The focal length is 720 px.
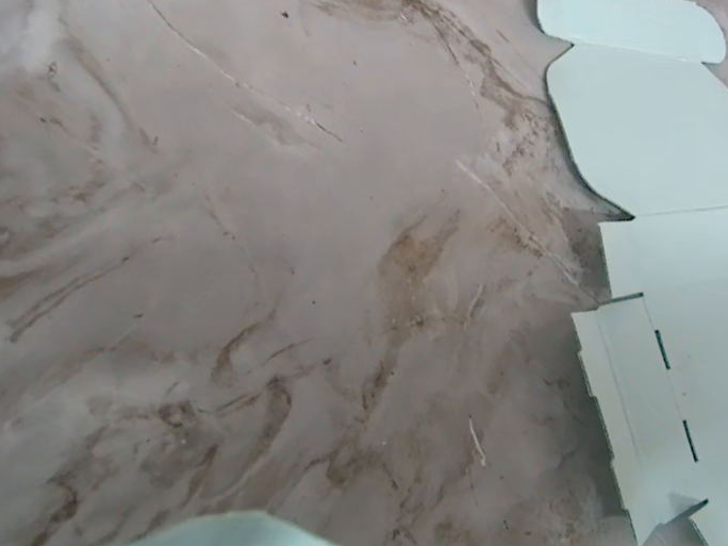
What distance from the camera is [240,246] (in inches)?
10.08

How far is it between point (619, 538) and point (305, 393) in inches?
6.66

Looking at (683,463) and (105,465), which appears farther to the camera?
(683,463)

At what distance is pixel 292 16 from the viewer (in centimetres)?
29.6

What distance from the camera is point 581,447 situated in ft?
1.067

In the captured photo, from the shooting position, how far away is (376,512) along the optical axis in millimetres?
259

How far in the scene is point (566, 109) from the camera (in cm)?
37.9

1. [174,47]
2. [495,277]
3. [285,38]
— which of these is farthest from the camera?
[495,277]

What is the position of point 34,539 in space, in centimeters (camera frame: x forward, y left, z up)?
(20.0, 8.9, -6.7)

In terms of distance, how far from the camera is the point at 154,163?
24.6 centimetres

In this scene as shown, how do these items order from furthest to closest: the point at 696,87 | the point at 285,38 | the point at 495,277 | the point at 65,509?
the point at 696,87 → the point at 495,277 → the point at 285,38 → the point at 65,509

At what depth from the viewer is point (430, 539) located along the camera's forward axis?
0.269 metres

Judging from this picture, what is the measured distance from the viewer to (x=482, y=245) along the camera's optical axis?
12.73 inches

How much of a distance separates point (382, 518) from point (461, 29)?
0.724 ft

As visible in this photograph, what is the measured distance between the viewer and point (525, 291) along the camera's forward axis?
33.1 cm

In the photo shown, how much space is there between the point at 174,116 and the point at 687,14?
0.380 meters

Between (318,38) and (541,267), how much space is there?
0.471 feet

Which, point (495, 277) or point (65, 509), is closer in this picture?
point (65, 509)

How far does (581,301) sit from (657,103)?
0.155 metres

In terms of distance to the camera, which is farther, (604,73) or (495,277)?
(604,73)

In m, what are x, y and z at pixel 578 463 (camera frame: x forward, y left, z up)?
(0.322, -0.097, -0.080)

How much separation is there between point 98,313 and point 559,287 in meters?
0.214

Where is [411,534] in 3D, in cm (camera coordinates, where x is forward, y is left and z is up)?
(26.6, -1.8, -8.9)
